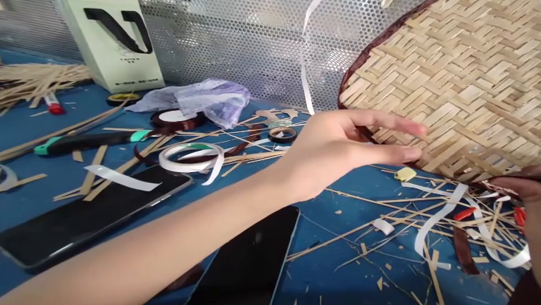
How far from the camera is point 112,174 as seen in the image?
43.2 centimetres

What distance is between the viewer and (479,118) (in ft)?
0.427

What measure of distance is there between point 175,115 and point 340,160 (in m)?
0.513

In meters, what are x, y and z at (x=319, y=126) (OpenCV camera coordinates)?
(0.034, -0.023, 0.161)

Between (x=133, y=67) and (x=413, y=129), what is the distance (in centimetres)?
75.1

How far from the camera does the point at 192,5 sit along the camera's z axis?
102.31 inches

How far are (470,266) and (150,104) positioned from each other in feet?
2.385

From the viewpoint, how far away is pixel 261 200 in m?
0.171

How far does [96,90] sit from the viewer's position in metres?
0.780

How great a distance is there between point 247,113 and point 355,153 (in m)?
0.537

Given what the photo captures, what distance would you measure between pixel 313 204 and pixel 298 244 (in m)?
0.071

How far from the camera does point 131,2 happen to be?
573 millimetres

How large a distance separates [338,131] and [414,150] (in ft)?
0.199

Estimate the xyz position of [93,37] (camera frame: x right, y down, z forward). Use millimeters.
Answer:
(-366, -334, 590)

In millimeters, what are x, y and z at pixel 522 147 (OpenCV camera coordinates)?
(166, -1, 116)

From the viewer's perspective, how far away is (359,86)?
0.179m

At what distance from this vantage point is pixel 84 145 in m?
0.519

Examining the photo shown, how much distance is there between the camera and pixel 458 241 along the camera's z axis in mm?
290
